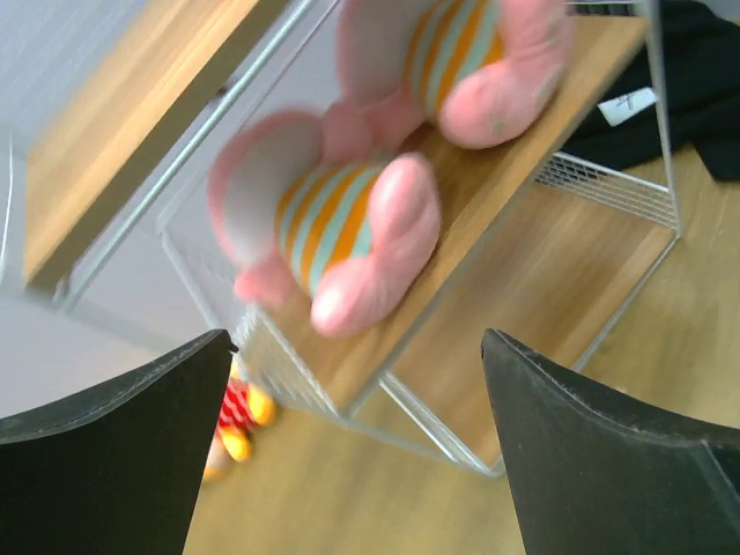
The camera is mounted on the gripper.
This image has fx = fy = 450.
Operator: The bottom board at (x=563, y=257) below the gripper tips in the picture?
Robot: No.
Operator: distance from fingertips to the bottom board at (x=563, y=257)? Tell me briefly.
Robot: The Euclidean distance from the gripper fingertips to the bottom board at (x=563, y=257) is 0.400 m.
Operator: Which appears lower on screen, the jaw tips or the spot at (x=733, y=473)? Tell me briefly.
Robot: The spot at (x=733, y=473) is lower in the image.
